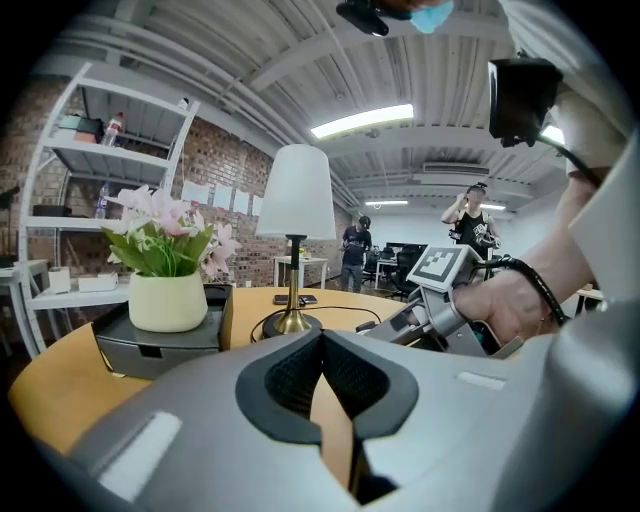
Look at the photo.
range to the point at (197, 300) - 0.6 ft
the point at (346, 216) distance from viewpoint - 16.7 ft
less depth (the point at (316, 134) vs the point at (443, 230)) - The point at (316, 134)
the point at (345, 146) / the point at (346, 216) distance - 9.7 ft
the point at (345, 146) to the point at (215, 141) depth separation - 3.0 ft
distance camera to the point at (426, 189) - 11.8 ft
